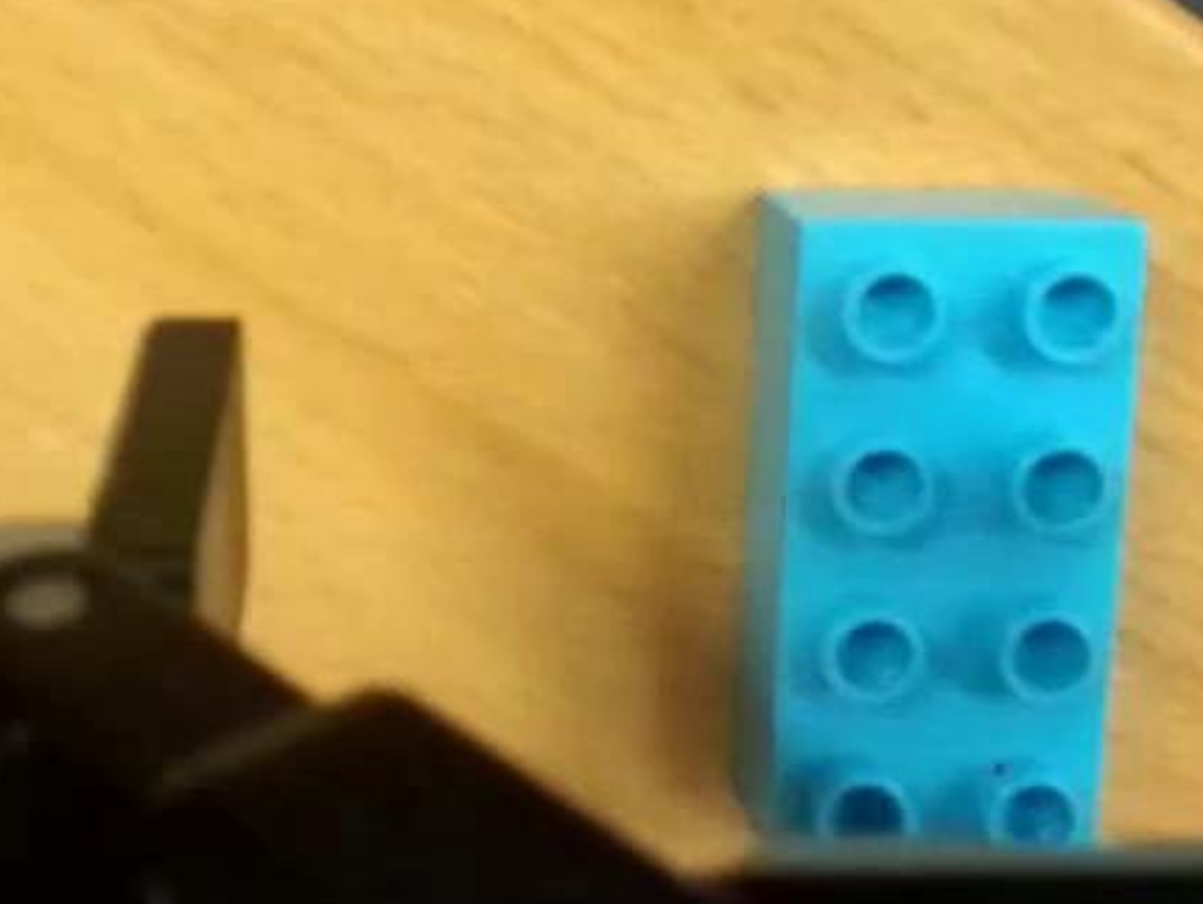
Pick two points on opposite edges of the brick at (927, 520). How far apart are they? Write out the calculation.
Real size ≈ 3.7 cm
Edges: (748, 514), (1123, 528)
Size in pixels = √((1123 - 748)² + (528 - 514)²) = 375 px
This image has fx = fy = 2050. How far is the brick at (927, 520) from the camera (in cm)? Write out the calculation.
Depth = focal length · real size / size in pixels = 2050 · 3.7 / 375 = 20.2 cm
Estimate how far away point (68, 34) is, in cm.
20.0
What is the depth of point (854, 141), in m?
0.210
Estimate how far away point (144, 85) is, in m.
0.201
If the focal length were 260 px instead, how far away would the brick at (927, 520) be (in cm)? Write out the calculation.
Depth = focal length · real size / size in pixels = 260 · 3.7 / 375 = 2.6 cm
